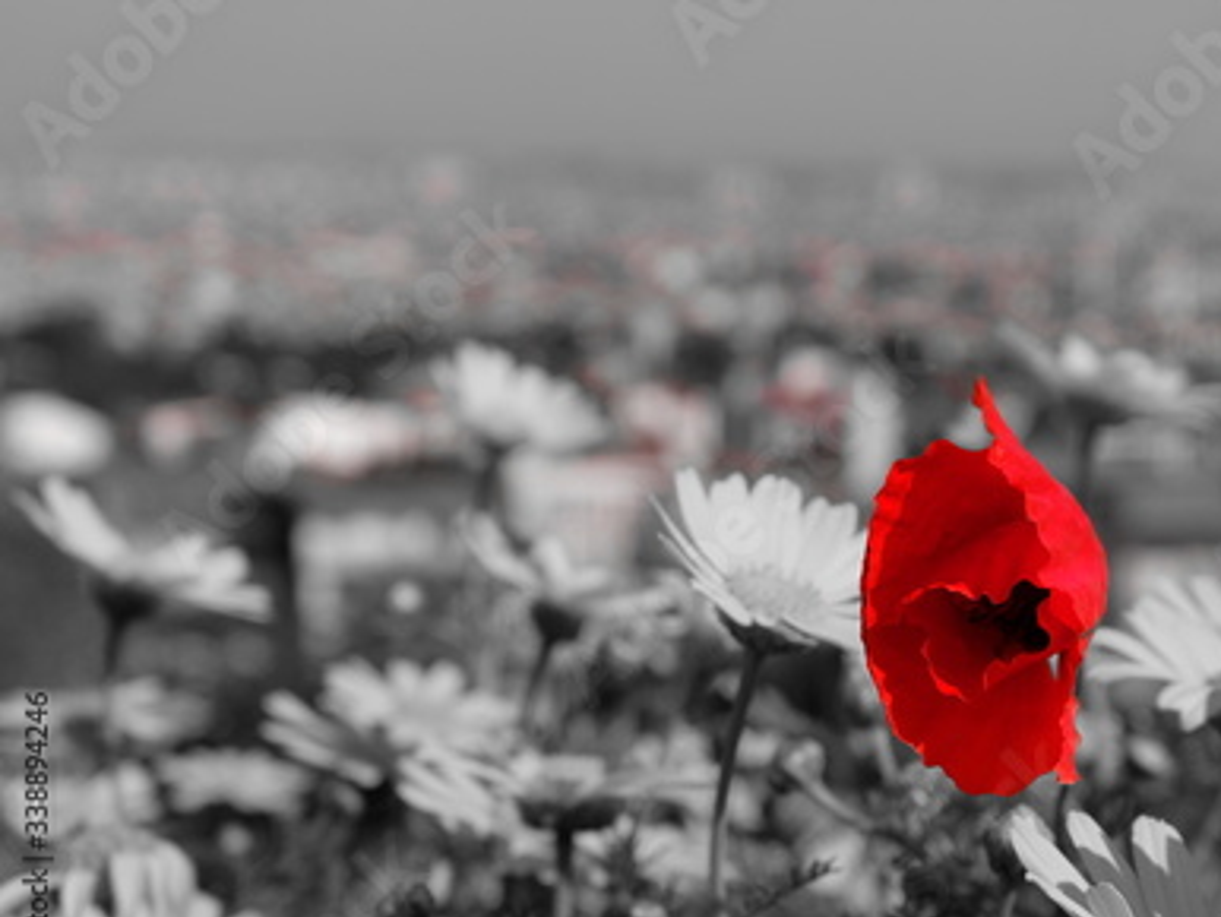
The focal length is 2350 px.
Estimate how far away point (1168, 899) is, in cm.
33.1
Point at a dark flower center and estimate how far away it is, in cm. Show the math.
Location: (1013, 621)
Opposite edges: (963, 599), (1048, 637)
Span in the image = sqrt((1048 - 963)^2 + (637 - 599)^2) = 93 px
Physical span: about 1.3 cm
Distance from the camera = focal length * physical span / span in the image = 2350 * 1.3 / 93 = 32.8 cm
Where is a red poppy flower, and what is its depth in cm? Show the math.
Location: (982, 608)
Opposite edges: (979, 381), (994, 792)
Span in the image = sqrt((994 - 979)^2 + (792 - 381)^2) = 411 px
Physical span: about 5.6 cm
Distance from the camera = focal length * physical span / span in the image = 2350 * 5.6 / 411 = 32.0 cm
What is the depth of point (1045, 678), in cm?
31.1
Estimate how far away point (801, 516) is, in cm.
39.2
